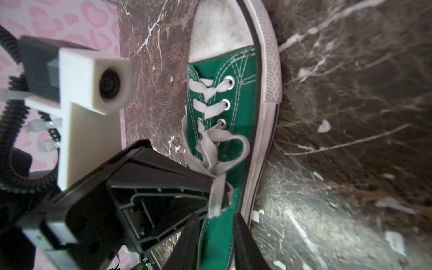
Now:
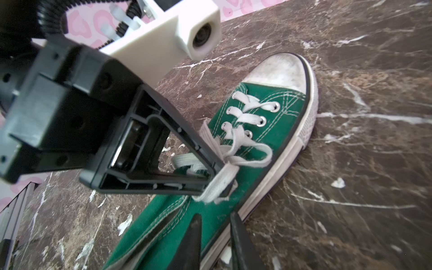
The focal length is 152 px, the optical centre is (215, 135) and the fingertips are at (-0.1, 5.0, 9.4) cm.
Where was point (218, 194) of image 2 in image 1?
[220, 207]
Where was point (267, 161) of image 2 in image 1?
[245, 153]
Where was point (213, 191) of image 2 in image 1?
[214, 205]
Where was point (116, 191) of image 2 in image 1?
[155, 246]
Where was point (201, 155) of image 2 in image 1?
[189, 191]
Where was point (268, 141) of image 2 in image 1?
[240, 124]
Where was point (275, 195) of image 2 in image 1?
[271, 159]
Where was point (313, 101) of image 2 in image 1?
[266, 46]
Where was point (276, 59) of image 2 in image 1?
[204, 10]
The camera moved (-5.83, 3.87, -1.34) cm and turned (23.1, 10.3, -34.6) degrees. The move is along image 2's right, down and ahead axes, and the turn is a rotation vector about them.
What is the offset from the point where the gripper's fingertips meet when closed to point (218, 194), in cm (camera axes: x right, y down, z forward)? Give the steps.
In image 1: (220, 207)
Lens distortion: small
Corrected for the turn = (220, 207) rotated by (-23.1, -10.3, 34.6) degrees = (109, 282)
Shift in x = 109 - 218 = -109 px
Pixels from centre = 109 - 215 = -106 px
Depth = (focal length * move right - pixels from centre * move ahead) / shift = (152 * (-5.83) - (-106) * (-1.34)) / (-109) = (-886.16 - 142.04) / (-109) = -1028.2 / (-109) = 9.4 cm
Right of the camera ≈ 0.2 cm
Down from the camera ≈ 3.4 cm
Offset = (right, down, depth) - fingertips = (0.2, 3.4, 9.4) - (-0.1, 5.0, 9.4) = (0.3, -1.6, 0.0) cm
Would the fingertips close on that exact spot? maybe
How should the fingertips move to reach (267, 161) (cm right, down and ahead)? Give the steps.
In image 1: (245, 153)
Lens distortion: small
Corrected for the turn = (245, 153) rotated by (-23.1, -10.3, 34.6) degrees = (183, 226)
Shift in x = 183 - 267 = -84 px
Pixels from centre = 183 - 215 = -32 px
Depth = (focal length * move right - pixels from centre * move ahead) / shift = (152 * (-5.83) - (-32) * (-1.34)) / (-84) = (-886.16 - 42.88) / (-84) = -929.04 / (-84) = 11.1 cm
Right of the camera = (x - centre x) * depth / focal length = (267 - 215) * 11.1 / 152 = 3.8 cm
Down from the camera = (y - centre y) * depth / focal length = (161 - 135) * 11.1 / 152 = 1.9 cm
Offset = (right, down, depth) - fingertips = (3.8, 1.9, 11.1) - (-0.1, 5.0, 9.4) = (3.9, -3.1, 1.7) cm
Would the fingertips close on that exact spot? no
